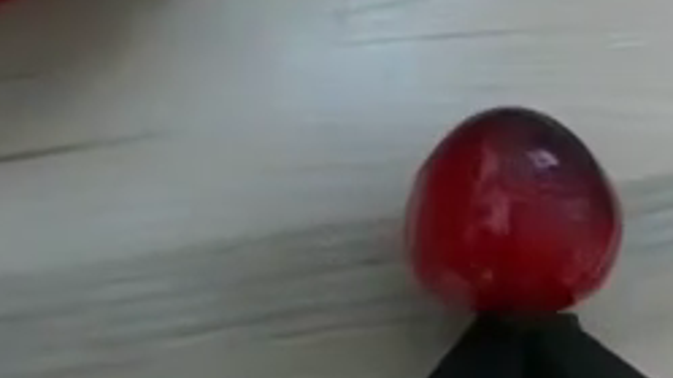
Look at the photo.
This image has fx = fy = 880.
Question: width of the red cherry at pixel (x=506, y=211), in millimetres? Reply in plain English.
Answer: In reality, the red cherry at pixel (x=506, y=211) is 25 mm wide.

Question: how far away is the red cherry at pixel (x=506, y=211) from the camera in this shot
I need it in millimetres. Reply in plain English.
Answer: In camera coordinates, the red cherry at pixel (x=506, y=211) has a depth of 100 mm.

